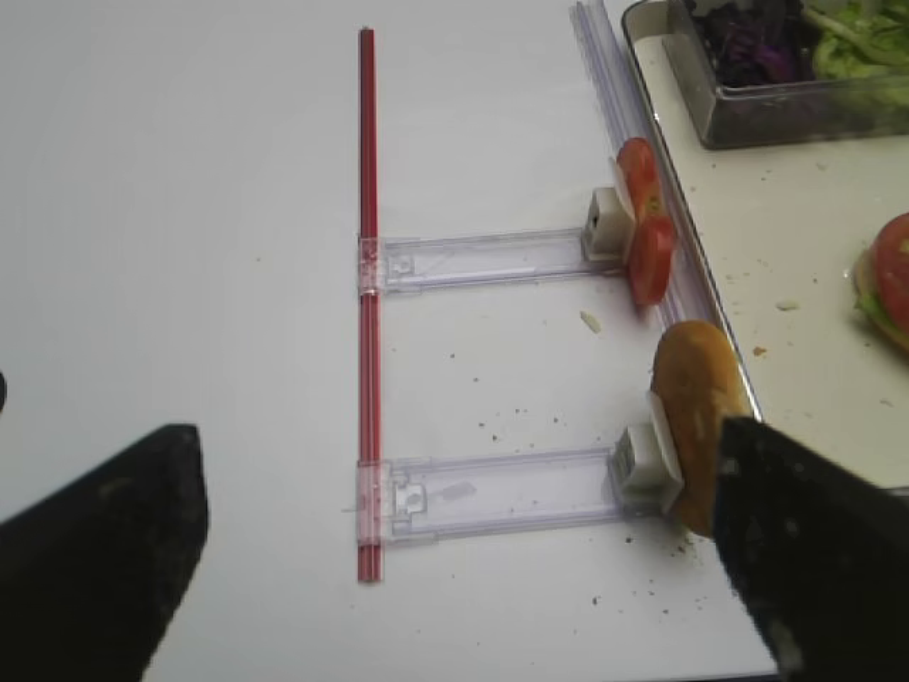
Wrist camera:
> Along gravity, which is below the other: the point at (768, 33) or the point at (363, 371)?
the point at (363, 371)
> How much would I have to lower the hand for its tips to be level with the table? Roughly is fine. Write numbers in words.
twenty-one centimetres
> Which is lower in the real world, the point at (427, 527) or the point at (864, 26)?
the point at (427, 527)
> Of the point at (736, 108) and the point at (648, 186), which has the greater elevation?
the point at (648, 186)
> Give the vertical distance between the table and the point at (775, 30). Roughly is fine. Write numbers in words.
four centimetres
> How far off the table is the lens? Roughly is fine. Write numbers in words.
thirty-three centimetres
